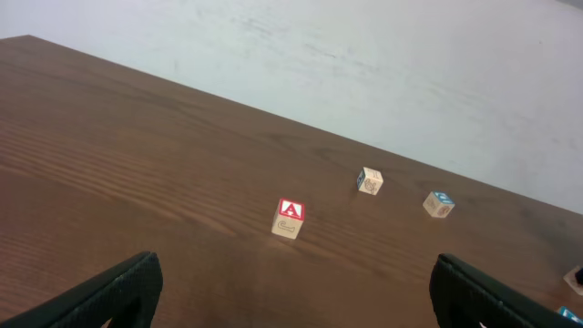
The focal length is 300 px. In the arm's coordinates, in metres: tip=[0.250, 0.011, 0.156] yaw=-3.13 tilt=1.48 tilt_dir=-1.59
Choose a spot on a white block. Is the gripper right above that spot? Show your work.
White block: at (369, 181)
Going straight down, the gripper lands: below the picture
Offset right in the picture ≈ 0.168 m
Offset up in the picture ≈ 0.313 m
Picture right, in the arm's axes = (cos(yaw), sin(yaw)) = (cos(-3.13), sin(-3.13)) = (-1.000, -0.012)
Picture up, in the arm's axes = (-sin(yaw), cos(yaw)) = (0.012, -1.000)
Move = offset right × picture right + offset up × picture up = 0.168 × (-1.000, -0.012) + 0.313 × (0.012, -1.000) = (-0.164, -0.315) m
New position = tip + move = (0.250, 0.011) + (-0.164, -0.315) = (0.086, -0.304) m
Length of the move = √((-0.164)² + (-0.315)²) = 0.355 m
Lined up (within 0.02 m)? 0.355 ≥ 0.02, so no
